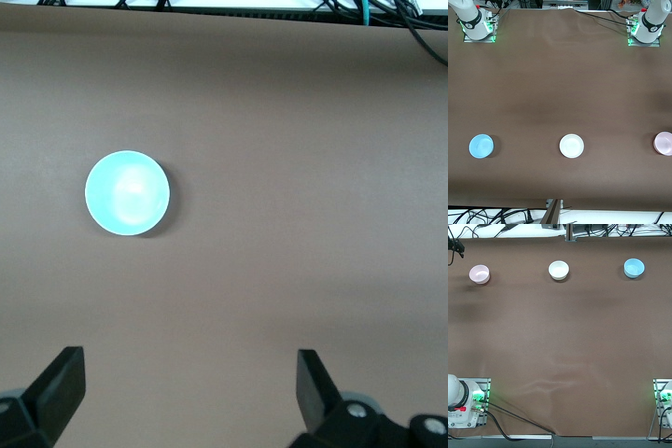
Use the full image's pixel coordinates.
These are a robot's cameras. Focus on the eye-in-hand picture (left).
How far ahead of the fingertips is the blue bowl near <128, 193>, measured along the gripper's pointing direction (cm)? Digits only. 39.7
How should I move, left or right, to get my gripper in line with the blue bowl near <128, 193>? left
